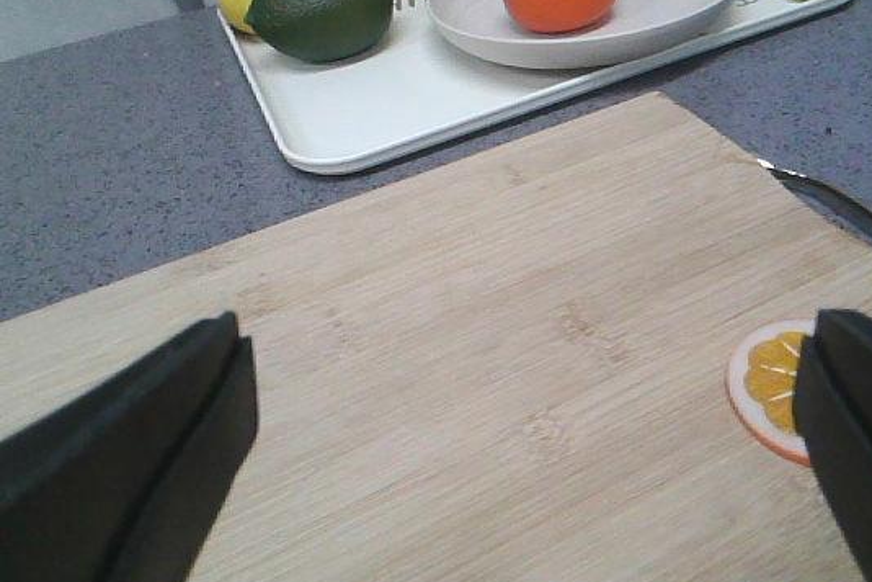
Query: How far in front of the tool tip does the wooden cutting board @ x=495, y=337 sit along the tool axis, ignoring sideways offset?
Result: Approx. 0.154 m.
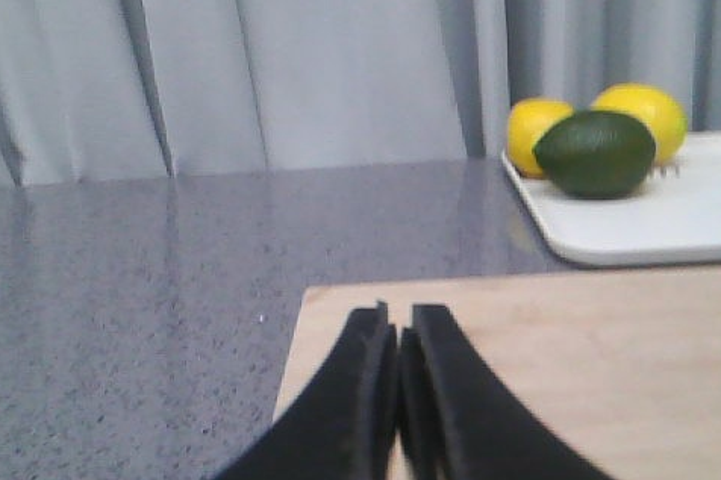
Query: How far in front of the tool tip does the wooden cutting board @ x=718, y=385 sit along the tool axis, ignoring sideways offset?
Result: Approx. 0.143 m.
